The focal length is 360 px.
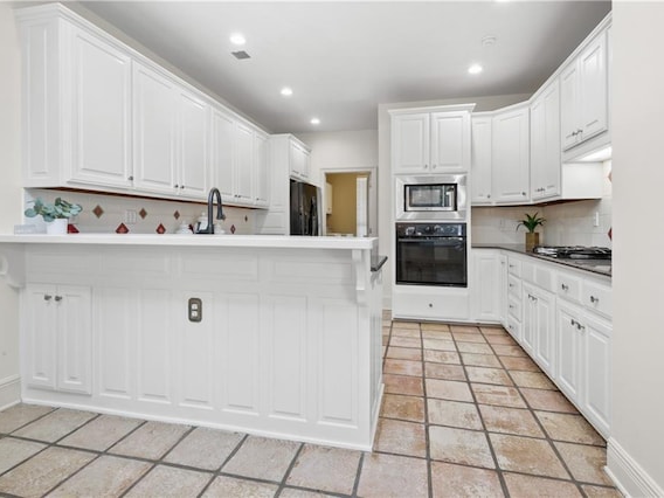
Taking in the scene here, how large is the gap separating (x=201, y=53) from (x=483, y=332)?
3923 millimetres

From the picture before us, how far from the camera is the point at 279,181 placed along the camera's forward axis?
205 inches

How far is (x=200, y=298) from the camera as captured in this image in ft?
6.38

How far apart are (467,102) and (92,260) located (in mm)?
4431

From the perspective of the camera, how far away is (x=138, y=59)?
106 inches

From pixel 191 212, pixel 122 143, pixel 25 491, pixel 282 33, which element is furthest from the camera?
pixel 191 212

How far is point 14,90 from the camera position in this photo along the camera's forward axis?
2189 millimetres

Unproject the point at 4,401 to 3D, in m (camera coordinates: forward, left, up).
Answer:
(2.14, 1.94, -0.90)

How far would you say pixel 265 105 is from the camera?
16.1 feet

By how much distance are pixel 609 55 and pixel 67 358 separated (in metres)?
3.75

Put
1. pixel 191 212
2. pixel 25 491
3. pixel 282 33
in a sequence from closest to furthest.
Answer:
pixel 25 491 < pixel 282 33 < pixel 191 212

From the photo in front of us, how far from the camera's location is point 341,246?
1580mm

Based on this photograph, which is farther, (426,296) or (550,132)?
(426,296)

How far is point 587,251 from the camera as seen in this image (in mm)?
2627

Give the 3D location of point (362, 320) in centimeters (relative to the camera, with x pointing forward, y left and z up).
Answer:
(174, -15, -35)

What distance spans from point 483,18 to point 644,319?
2569mm

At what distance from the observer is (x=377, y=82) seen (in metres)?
4.10

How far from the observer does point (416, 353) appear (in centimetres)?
314

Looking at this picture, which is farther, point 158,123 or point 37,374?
point 158,123

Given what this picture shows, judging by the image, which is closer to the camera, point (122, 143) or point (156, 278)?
point (156, 278)

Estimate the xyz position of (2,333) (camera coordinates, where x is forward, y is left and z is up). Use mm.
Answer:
(2144, 1950, -502)

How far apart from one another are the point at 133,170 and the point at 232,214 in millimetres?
2140

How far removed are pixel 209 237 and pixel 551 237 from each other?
3793 millimetres
